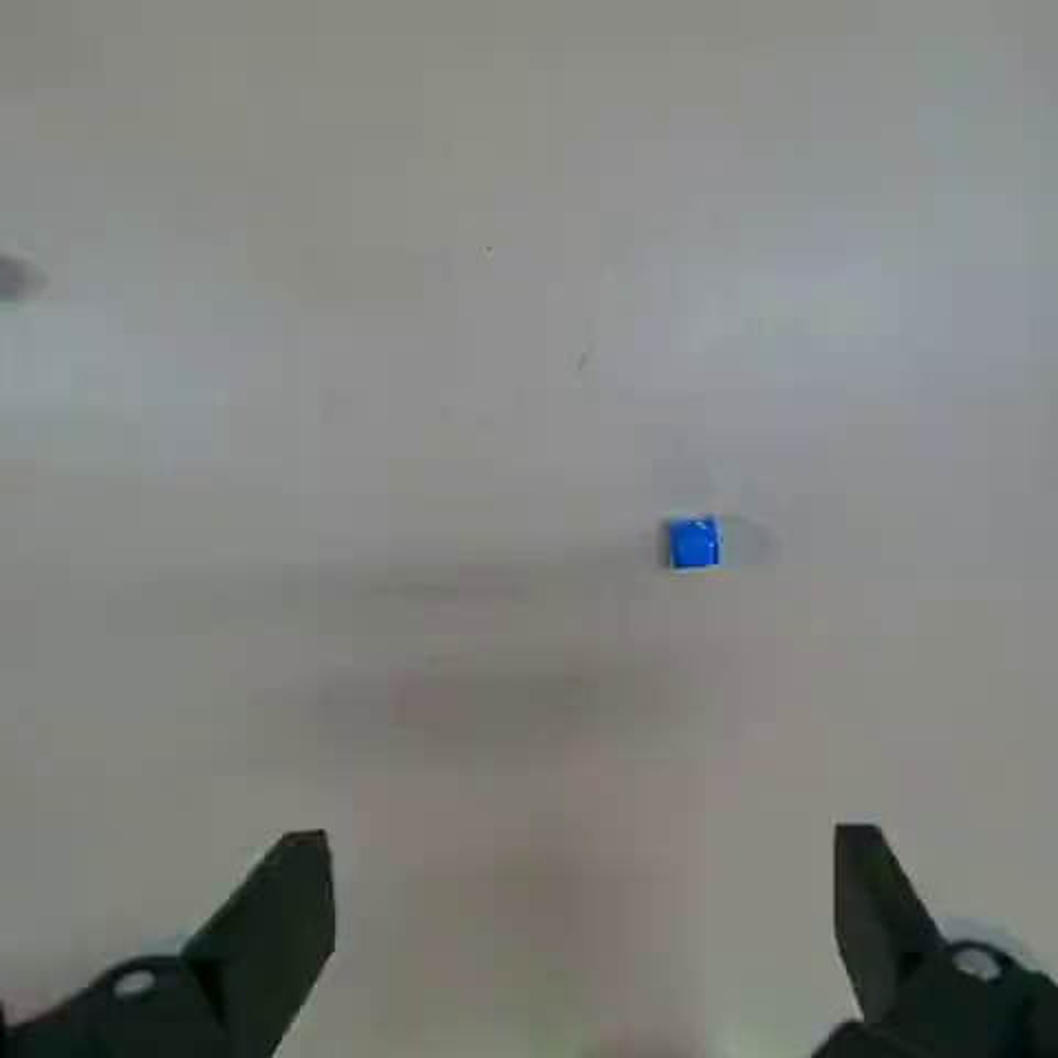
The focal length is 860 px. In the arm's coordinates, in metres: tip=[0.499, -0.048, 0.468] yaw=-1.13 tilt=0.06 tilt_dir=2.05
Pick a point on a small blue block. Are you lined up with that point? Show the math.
Small blue block: pixel (691, 534)
Going straight down, the gripper lands at: (667, 532)
Gap right in the picture ~ 0.017 m
Gap up in the picture ~ 0.003 m
Picture right, in the arm's axes = (cos(yaw), sin(yaw)) = (cos(-1.13), sin(-1.13)) = (0.427, -0.904)
Picture up, in the arm's axes = (-sin(yaw), cos(yaw)) = (0.904, 0.427)
Move = gap right * picture right + gap up * picture up = 0.017 * (0.427, -0.904) + 0.003 * (0.904, 0.427) = (0.010, -0.014) m
New position = tip + move = (0.499, -0.048) + (0.010, -0.014) = (0.509, -0.062) m
Distance to move = sqrt(0.010**2 + (-0.014)**2) = 0.017 m
Lined up (within 0.02 m)? 0.017 < 0.02, so yes
